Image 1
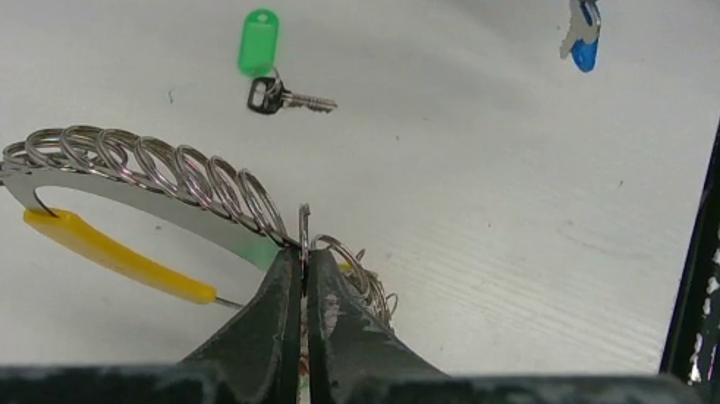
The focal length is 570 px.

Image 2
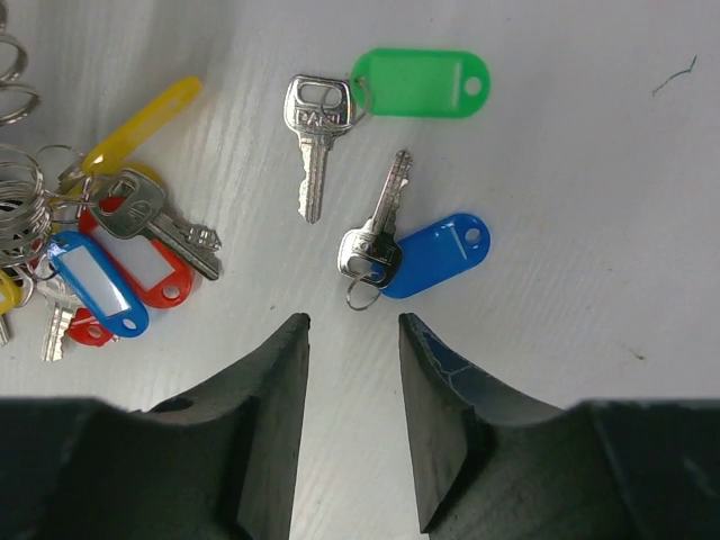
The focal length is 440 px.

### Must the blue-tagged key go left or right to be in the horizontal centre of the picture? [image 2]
right

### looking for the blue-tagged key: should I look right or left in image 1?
right

